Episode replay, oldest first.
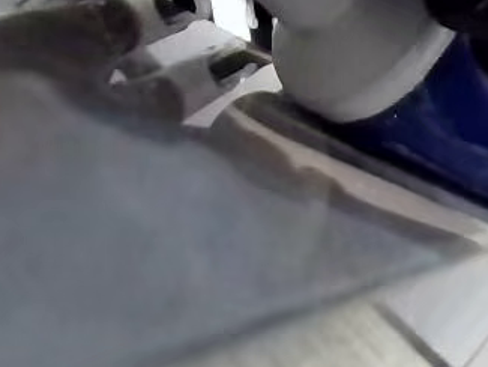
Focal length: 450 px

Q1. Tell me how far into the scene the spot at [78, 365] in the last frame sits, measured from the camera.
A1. Close to 10.5 centimetres.

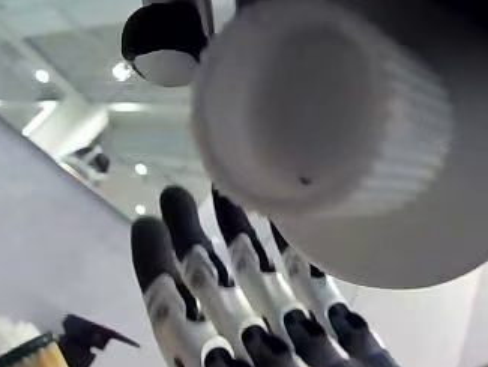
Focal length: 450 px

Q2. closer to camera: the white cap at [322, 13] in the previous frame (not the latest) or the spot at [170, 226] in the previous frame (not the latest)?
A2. Looks like the white cap at [322, 13] in the previous frame (not the latest).

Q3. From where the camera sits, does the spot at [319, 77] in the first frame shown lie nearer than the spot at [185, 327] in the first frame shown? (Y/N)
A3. Y

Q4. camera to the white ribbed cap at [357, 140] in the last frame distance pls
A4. Maybe 6.1 centimetres.

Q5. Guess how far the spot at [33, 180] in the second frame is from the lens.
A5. 69.7 centimetres from the camera.

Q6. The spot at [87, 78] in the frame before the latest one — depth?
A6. About 15.7 centimetres from the camera.

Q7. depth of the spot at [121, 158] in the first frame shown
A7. The depth is 14.3 centimetres.

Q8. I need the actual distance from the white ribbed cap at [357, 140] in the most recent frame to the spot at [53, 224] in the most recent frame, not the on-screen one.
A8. About 70.7 centimetres, straight-line.

